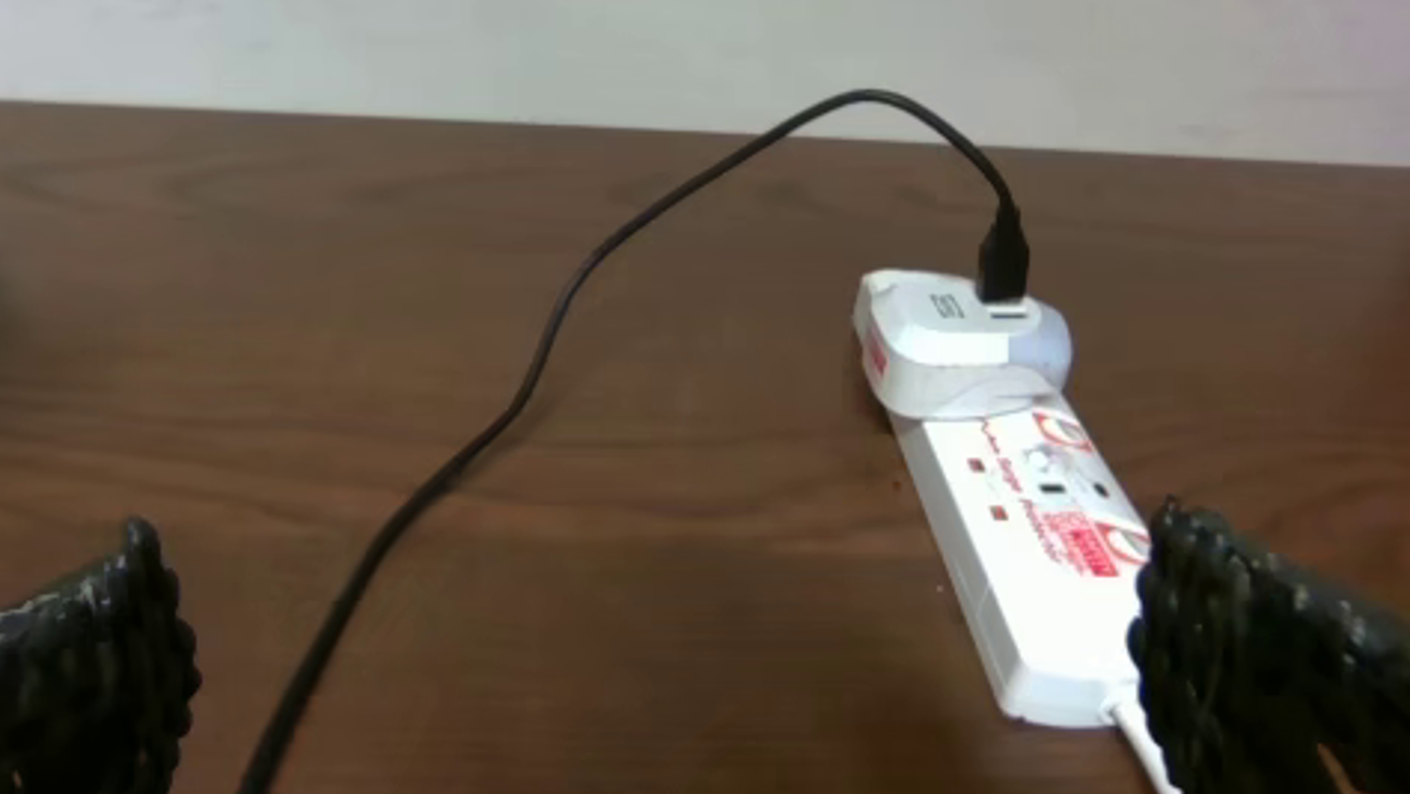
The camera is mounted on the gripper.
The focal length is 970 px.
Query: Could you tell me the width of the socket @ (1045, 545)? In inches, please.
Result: Approx. 2.5 inches
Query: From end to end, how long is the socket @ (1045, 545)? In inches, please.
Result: Approx. 4.2 inches
